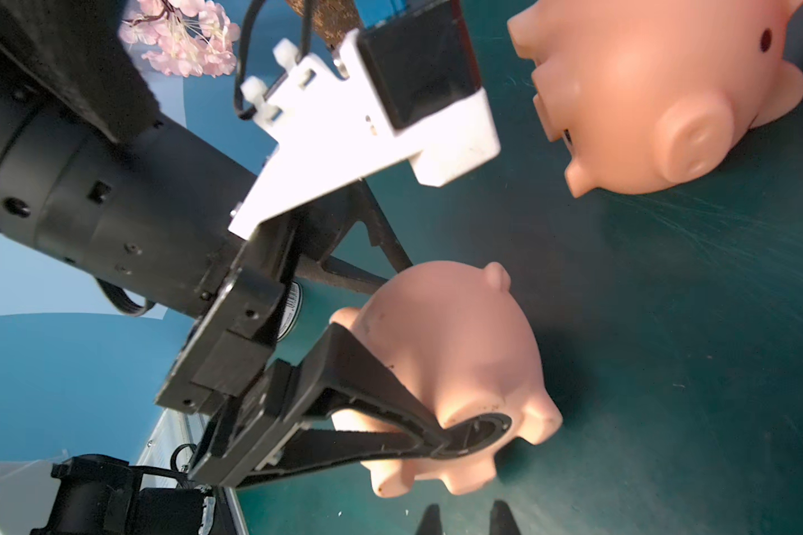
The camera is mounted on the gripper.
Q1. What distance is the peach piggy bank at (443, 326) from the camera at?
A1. 16.8 centimeters.

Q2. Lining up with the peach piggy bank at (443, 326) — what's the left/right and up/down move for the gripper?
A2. Left 0.7 centimeters, then up 0.9 centimeters.

